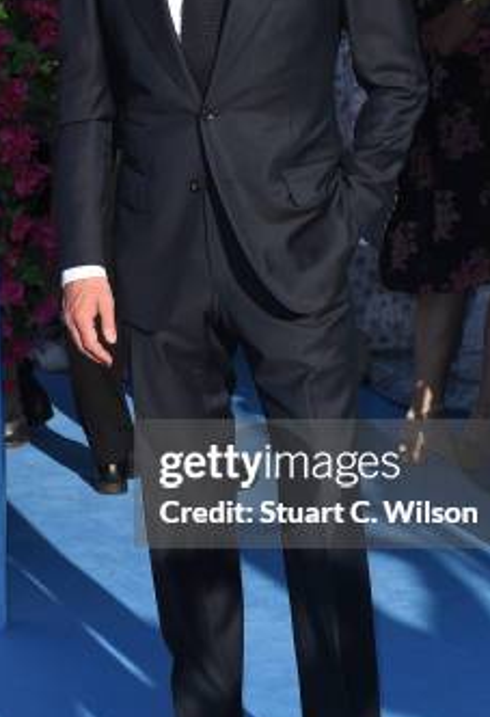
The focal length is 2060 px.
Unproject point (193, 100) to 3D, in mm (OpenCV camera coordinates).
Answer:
(-92, -457, 3627)

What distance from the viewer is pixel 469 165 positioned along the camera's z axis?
229 inches

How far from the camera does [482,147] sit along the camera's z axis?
581cm

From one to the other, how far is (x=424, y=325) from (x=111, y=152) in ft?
7.80

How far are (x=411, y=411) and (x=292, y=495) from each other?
98.1 inches

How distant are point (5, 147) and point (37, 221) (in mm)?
228

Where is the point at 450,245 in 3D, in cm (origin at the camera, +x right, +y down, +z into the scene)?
(59, -32, 588)

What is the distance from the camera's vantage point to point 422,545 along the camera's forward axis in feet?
18.3

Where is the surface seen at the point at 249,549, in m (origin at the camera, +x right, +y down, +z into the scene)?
(0.01, 0.51, 5.55)

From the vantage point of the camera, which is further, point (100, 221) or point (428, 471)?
point (428, 471)

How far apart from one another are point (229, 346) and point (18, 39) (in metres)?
1.15

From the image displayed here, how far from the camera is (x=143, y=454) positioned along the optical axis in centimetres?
388

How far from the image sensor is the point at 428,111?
229 inches

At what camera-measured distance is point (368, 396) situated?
23.7 ft

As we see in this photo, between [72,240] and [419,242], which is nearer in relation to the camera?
[72,240]

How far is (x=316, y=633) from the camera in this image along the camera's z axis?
12.5 feet

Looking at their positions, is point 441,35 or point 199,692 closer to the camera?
point 199,692

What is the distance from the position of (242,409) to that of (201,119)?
3445 millimetres

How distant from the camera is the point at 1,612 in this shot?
16.5 feet

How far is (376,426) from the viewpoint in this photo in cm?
682

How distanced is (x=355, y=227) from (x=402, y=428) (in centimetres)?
288
